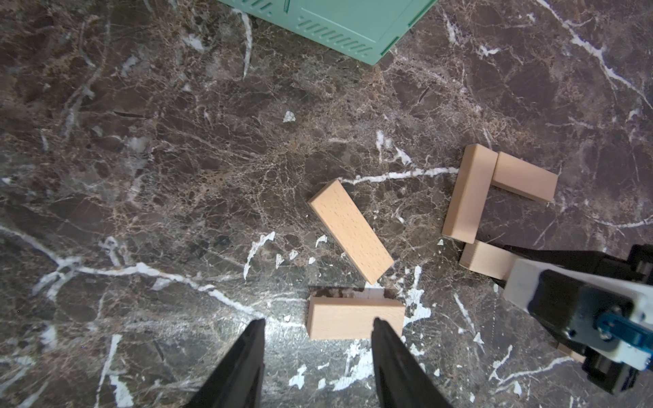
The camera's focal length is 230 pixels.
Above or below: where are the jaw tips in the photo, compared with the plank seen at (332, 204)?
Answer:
below
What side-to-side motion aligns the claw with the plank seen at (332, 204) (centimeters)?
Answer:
1.0 to the right
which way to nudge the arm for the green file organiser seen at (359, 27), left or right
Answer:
right
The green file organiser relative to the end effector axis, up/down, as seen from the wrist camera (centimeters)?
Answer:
11.9 up
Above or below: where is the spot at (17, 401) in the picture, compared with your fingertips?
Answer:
below
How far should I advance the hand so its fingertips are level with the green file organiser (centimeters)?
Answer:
13.7
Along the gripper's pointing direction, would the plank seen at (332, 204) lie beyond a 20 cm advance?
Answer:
nope
